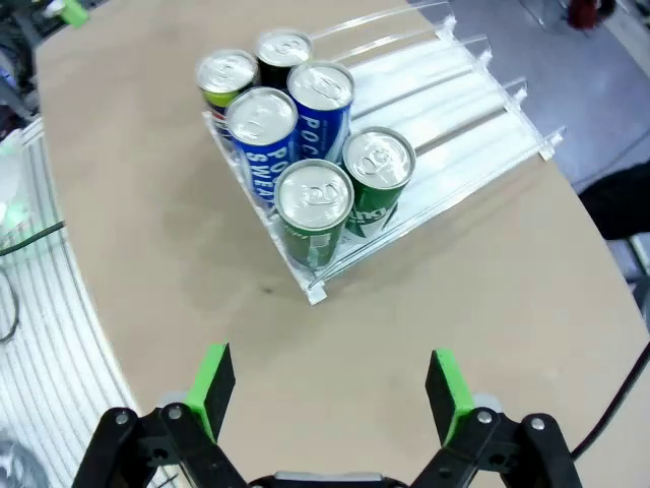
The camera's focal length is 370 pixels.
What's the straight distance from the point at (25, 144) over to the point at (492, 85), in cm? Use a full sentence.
The vector from the point at (25, 144) to the point at (492, 85) has a length of 85.8 centimetres.
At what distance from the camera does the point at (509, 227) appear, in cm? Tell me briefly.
The point at (509, 227) sits 39.4 centimetres from the camera.
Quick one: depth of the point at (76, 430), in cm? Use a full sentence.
The distance between the lens and the point at (76, 430) is 42.9 centimetres.
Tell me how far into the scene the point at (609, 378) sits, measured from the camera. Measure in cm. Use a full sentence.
Relative to the camera, the point at (609, 378) sits at a depth of 35.1 centimetres.
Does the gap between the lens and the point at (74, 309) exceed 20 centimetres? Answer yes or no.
Yes.
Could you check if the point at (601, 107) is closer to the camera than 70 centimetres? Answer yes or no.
No.
